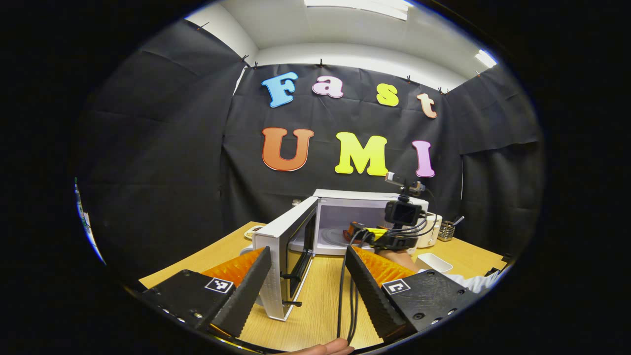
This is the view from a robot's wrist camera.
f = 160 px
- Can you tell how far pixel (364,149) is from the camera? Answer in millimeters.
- 926 millimeters
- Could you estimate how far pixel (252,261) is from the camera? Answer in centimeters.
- 11.3 centimeters
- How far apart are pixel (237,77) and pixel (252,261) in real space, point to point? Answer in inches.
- 48.6 inches
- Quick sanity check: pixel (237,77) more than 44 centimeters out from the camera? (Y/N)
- Y
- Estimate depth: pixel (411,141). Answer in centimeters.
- 89.4 centimeters
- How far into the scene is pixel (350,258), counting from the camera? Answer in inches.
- 5.2 inches
